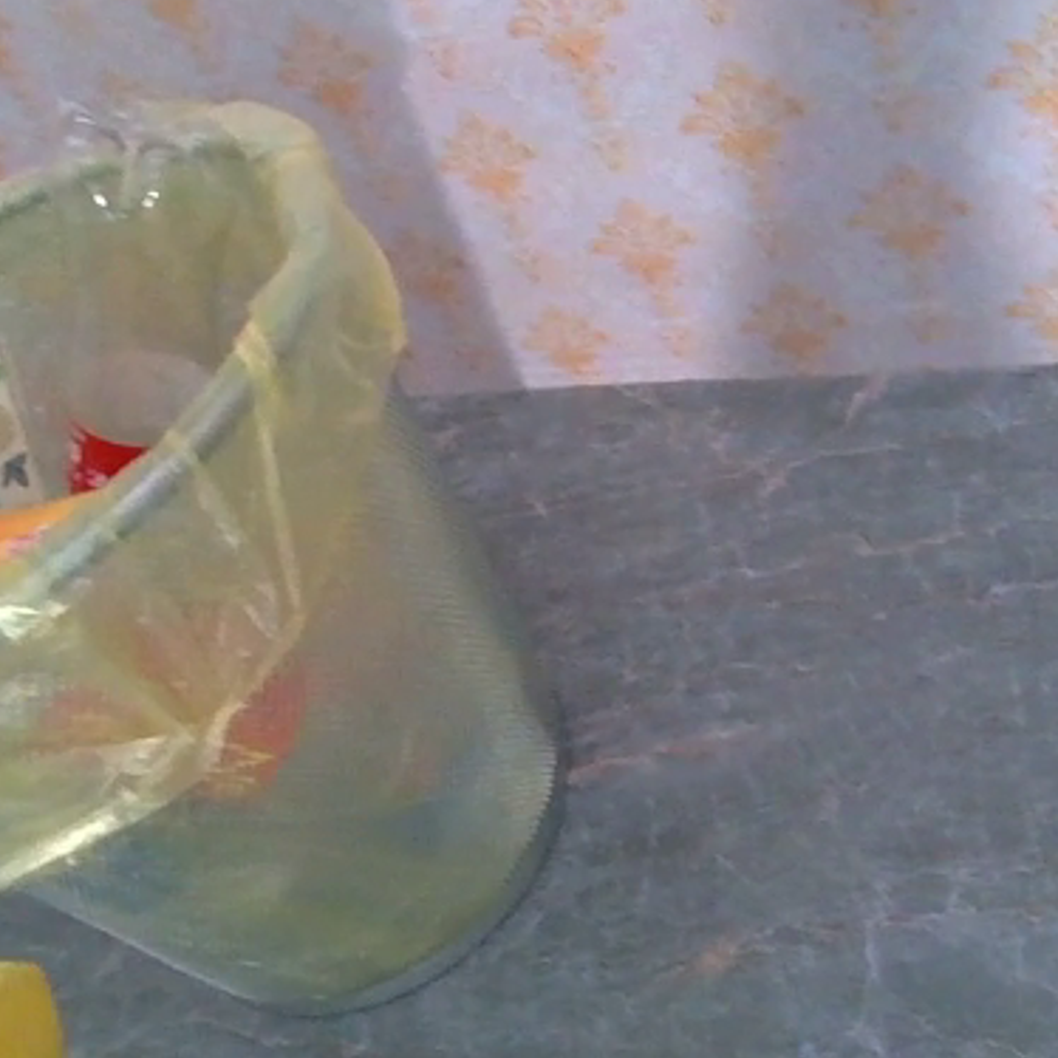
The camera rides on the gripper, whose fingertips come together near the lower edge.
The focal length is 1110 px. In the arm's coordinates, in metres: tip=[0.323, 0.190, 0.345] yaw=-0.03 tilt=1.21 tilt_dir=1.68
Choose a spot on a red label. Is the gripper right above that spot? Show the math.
Red label: at (94, 454)
Spot straight below the gripper: below the picture
Offset right in the picture ~ -0.254 m
Offset up in the picture ~ 0.296 m
Picture right, in the arm's axes = (cos(yaw), sin(yaw)) = (cos(-0.03), sin(-0.03)) = (1.000, -0.030)
Picture up, in the arm's axes = (-sin(yaw), cos(yaw)) = (0.030, 1.000)
Move = offset right * picture right + offset up * picture up = -0.254 * (1.000, -0.030) + 0.296 * (0.030, 1.000) = (-0.245, 0.304) m
Goal = tip + move = (0.323, 0.190) + (-0.245, 0.304) = (0.078, 0.494) m
Length of the move = sqrt((-0.245)**2 + 0.304**2) = 0.390 m
Lined up (within 0.02 m)? 0.390 >= 0.02, so no
